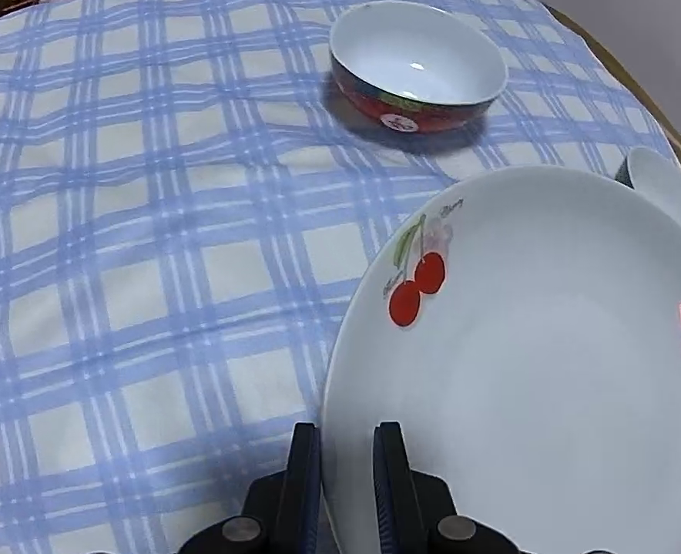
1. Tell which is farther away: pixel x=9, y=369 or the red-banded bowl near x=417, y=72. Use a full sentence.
Given pixel x=9, y=369 and the red-banded bowl near x=417, y=72, the farther one from the lens is the red-banded bowl near x=417, y=72.
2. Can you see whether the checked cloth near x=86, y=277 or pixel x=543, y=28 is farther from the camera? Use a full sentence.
Between the checked cloth near x=86, y=277 and pixel x=543, y=28, the object deeper in the scene is pixel x=543, y=28.
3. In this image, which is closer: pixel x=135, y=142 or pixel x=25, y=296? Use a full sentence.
Of pixel x=135, y=142 and pixel x=25, y=296, the shallower in depth is pixel x=25, y=296.
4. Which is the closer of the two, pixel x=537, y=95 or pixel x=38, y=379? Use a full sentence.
Looking at pixel x=537, y=95 and pixel x=38, y=379, the camera sits closer to pixel x=38, y=379.
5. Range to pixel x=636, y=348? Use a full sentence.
Pixel x=636, y=348 lies at roughly 16.3 cm from the camera.
